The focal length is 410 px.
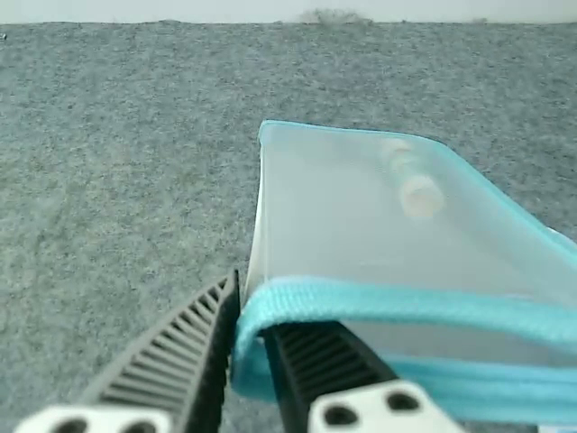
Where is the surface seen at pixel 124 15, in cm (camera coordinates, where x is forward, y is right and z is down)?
(35.9, -14.3, -17.8)

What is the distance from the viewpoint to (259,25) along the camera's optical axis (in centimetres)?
36.0

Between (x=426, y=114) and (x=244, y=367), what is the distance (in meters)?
0.246

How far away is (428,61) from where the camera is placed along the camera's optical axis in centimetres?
33.2

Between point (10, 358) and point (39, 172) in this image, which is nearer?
point (10, 358)

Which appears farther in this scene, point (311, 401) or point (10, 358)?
point (10, 358)

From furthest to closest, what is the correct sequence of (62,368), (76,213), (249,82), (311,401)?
1. (249,82)
2. (76,213)
3. (62,368)
4. (311,401)

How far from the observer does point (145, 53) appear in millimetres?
332

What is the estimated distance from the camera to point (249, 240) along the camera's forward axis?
9.15 inches

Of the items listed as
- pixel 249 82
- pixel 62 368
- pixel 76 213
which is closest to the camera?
pixel 62 368

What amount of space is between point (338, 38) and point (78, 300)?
0.933ft

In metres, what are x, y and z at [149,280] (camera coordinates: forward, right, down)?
(0.218, -0.074, 0.033)

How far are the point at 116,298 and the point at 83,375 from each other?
1.54 inches

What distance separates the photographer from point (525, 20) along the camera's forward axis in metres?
0.371

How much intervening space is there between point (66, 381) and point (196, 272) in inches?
3.02

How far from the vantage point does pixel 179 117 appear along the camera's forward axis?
289mm

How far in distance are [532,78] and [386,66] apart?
114mm

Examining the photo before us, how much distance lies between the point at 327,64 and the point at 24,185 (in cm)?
23.3

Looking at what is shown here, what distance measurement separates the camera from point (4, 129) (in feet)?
0.918

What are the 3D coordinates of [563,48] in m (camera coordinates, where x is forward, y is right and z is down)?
(0.345, 0.234, -0.145)

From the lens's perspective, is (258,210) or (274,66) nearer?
(258,210)

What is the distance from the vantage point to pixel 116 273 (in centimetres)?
22.0

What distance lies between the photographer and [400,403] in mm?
76
